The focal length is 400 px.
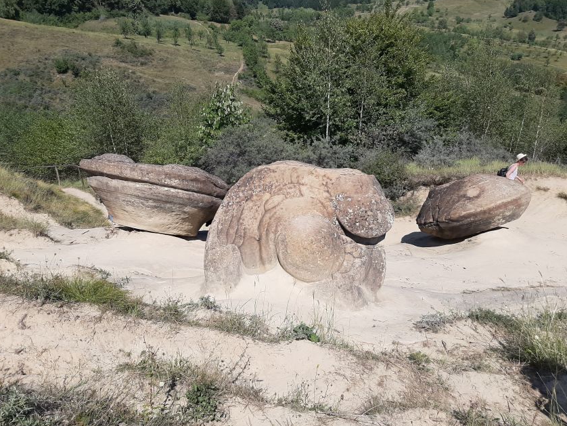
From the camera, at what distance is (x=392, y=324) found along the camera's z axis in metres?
5.43

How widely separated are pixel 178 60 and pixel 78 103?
147 ft

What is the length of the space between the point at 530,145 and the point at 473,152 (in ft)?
24.4

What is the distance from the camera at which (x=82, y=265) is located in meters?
7.52

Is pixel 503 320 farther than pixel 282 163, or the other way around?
pixel 282 163

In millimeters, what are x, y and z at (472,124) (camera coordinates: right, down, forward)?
(10923, -5122, 23359)

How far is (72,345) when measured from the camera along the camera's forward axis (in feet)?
13.6

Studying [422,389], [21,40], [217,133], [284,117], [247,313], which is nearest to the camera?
[422,389]

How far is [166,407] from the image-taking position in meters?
3.43

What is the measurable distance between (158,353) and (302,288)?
2294 millimetres

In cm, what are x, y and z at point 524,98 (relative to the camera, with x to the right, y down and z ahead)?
(1515, -720, 2547)

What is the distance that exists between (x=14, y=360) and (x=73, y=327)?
2.02ft

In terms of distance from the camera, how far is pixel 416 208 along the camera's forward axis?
14.2 meters

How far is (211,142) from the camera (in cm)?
1752

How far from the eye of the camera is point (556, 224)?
11.5 meters

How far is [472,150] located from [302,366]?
16.9 m

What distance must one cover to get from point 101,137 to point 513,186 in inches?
821

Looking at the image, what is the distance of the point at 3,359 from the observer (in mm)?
3803

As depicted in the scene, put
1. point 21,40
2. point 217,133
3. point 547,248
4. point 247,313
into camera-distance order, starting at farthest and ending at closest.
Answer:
1. point 21,40
2. point 217,133
3. point 547,248
4. point 247,313

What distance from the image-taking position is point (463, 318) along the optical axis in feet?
17.7

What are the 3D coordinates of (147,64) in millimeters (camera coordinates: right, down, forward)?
(-20708, -22614, 61545)

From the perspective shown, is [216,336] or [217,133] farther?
[217,133]

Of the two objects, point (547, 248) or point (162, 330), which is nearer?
point (162, 330)
